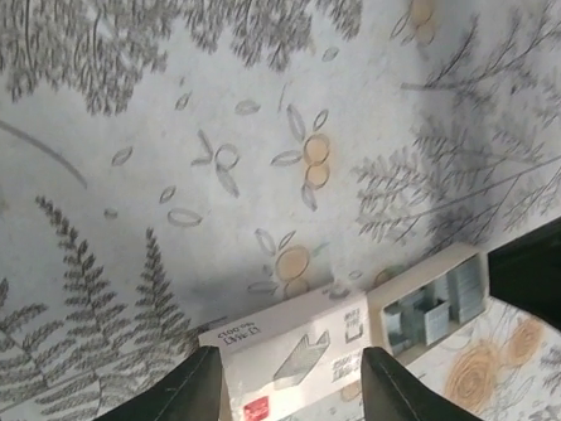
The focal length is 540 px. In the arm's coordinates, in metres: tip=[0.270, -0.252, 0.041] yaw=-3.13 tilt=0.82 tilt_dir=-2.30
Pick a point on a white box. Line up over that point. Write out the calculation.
White box: at (293, 346)
Going straight down, the gripper lands at: (268, 336)
Error right in the image ≈ 0.008 m
Error up in the image ≈ -0.005 m
Image right, in the arm's axes = (cos(yaw), sin(yaw)) = (cos(-3.13), sin(-3.13)) = (-1.000, -0.012)
Image up, in the arm's axes = (-sin(yaw), cos(yaw)) = (0.012, -1.000)
Move = error right × image right + error up × image up = 0.008 × (-1.000, -0.012) + (-0.005) × (0.012, -1.000) = (-0.008, 0.005) m
Target = tip + move = (0.270, -0.252) + (-0.008, 0.005) = (0.262, -0.247) m
Distance to move = √((-0.008)² + 0.005²) = 0.009 m
Already lined up (within 0.02 m)? 0.009 < 0.02, so yes
